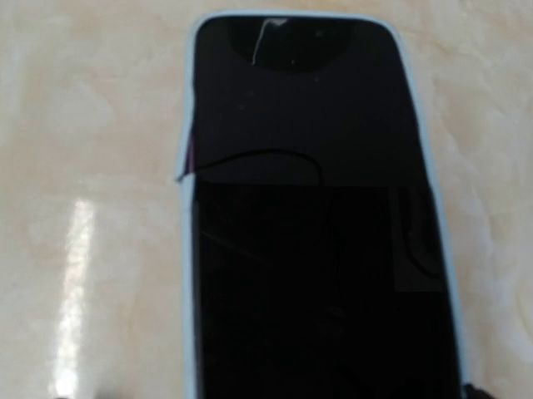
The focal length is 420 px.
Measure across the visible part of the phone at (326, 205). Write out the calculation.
True span ~ 8.0 cm
Edge pixels: (182, 212), (441, 200)
Apparent span = sqrt((441 - 182)**2 + (212 - 200)**2) = 259 px
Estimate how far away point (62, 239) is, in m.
0.116
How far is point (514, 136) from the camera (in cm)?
14.4
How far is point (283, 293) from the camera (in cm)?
11.3
